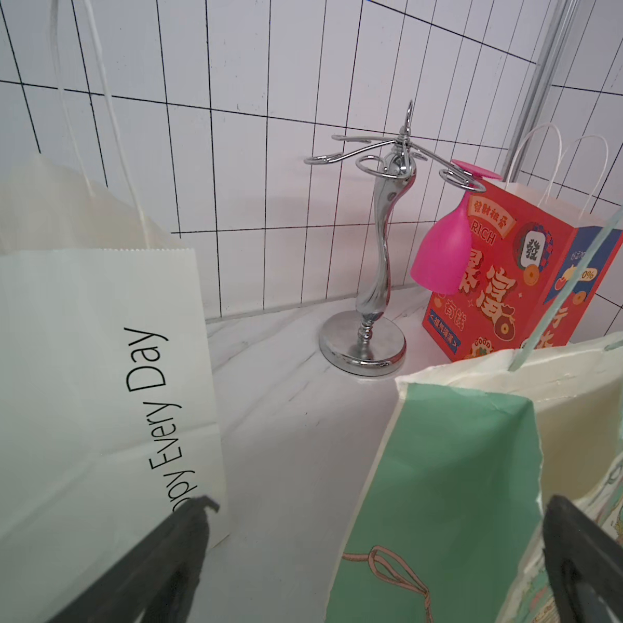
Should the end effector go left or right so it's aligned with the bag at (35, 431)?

That's left.

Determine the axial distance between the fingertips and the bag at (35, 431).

0.061 m more.

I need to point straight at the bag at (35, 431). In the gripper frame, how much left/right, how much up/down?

Move 0.154 m left and 0.033 m down.

